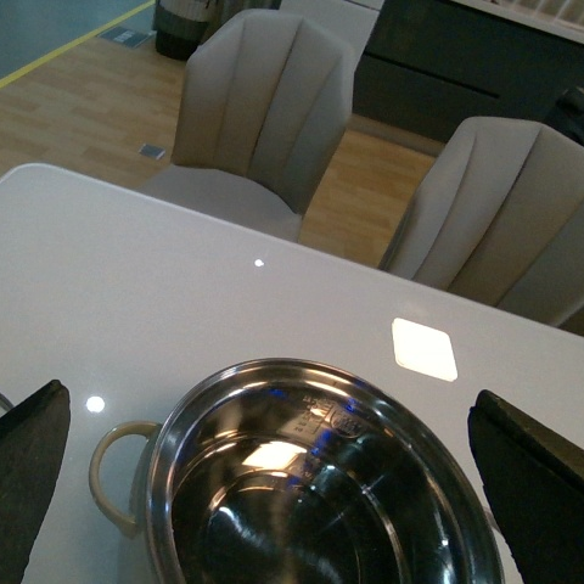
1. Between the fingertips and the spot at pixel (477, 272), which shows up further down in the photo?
The fingertips.
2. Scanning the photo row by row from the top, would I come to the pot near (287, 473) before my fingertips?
No.
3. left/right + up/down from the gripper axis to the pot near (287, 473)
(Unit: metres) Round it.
0.05 meters to the right, 0.27 meters down.
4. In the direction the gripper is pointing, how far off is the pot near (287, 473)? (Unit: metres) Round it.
0.21 meters.
